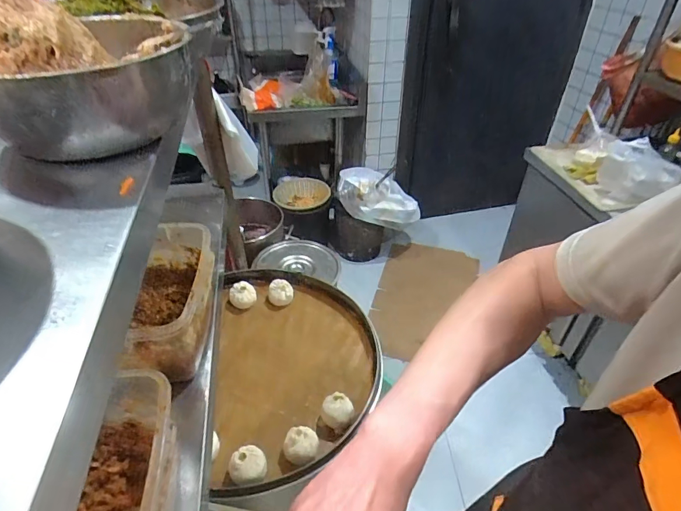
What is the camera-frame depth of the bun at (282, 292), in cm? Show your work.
Edges: (280, 278), (280, 307)
Real size across the view ≈ 6.3 cm
Apparent size = 307 − 278 = 29 px
Focal length ≈ 430 px
Distance from the camera = focal length × real size ÷ apparent size = 430 × 6.3 ÷ 29 = 93.4 cm
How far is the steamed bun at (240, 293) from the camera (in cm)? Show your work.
Edges: (242, 280), (242, 310)
Real size across the view ≈ 6.4 cm
Apparent size = 310 − 280 = 30 px
Distance from the camera = focal length × real size ÷ apparent size = 430 × 6.4 ÷ 30 = 91.7 cm
